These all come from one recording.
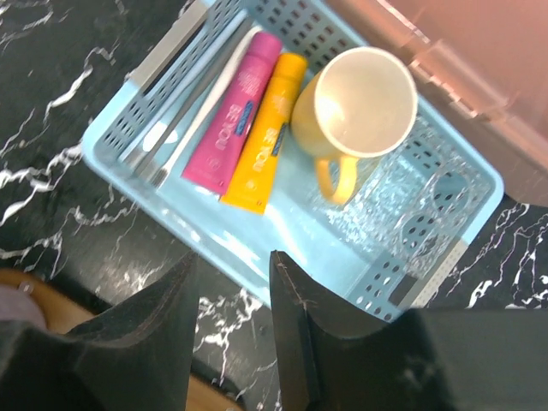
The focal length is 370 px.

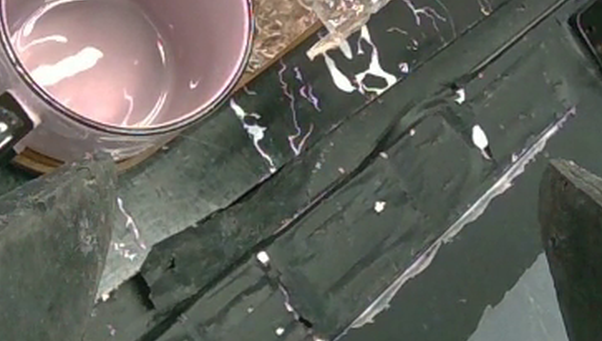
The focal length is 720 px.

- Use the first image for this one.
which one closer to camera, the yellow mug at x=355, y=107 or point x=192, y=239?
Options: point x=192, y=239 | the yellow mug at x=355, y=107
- point x=192, y=239
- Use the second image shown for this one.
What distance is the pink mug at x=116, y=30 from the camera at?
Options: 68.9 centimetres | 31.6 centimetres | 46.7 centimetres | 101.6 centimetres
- 31.6 centimetres
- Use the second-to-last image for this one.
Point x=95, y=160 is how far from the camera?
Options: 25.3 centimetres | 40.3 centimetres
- 25.3 centimetres
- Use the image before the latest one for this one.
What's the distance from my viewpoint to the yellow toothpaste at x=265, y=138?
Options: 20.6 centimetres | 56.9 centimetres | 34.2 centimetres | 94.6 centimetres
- 34.2 centimetres
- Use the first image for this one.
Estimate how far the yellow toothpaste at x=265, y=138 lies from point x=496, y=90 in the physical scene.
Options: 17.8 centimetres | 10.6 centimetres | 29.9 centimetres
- 17.8 centimetres
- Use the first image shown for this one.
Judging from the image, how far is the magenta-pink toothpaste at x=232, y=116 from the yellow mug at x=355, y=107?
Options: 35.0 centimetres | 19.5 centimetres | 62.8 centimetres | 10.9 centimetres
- 10.9 centimetres
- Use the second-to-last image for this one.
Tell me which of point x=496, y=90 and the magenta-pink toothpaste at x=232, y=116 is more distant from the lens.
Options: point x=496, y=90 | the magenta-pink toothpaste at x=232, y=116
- the magenta-pink toothpaste at x=232, y=116
